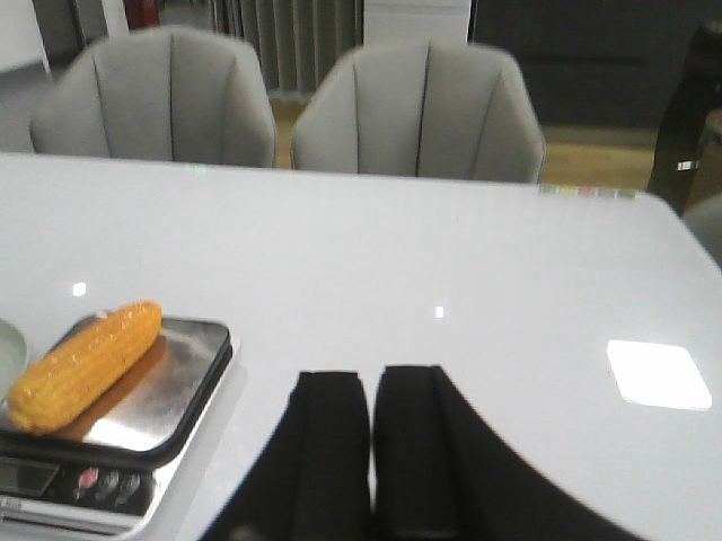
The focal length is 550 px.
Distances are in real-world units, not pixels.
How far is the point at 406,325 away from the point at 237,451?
20.7 centimetres

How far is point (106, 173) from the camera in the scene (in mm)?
888

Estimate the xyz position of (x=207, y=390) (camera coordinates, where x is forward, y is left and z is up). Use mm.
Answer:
(428, 116, -102)

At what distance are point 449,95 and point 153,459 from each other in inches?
35.90

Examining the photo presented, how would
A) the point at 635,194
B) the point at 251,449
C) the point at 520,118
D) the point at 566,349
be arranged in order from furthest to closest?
the point at 520,118, the point at 635,194, the point at 566,349, the point at 251,449

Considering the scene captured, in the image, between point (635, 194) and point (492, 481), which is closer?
point (492, 481)

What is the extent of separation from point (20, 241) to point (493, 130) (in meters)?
0.793

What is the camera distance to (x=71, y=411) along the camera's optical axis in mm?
379

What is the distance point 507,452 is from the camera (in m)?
0.081

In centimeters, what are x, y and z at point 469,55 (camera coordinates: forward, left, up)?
(109.1, -21.9, 39.4)

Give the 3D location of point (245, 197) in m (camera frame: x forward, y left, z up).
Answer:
(0.809, 0.164, 0.087)

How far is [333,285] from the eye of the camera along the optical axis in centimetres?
61.0

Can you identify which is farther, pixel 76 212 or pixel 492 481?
pixel 76 212

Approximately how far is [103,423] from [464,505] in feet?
1.247

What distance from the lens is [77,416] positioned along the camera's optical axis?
395 mm

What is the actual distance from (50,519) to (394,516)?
14.02 inches

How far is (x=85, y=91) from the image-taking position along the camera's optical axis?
1.134 meters

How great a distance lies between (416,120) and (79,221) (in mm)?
676

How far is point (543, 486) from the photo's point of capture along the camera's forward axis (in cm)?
7.3

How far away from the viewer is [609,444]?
1.404 ft

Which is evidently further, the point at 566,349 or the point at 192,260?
the point at 192,260

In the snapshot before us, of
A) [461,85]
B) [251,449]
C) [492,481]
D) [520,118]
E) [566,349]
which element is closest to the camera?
[492,481]

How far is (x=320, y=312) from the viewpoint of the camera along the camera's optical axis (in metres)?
0.567
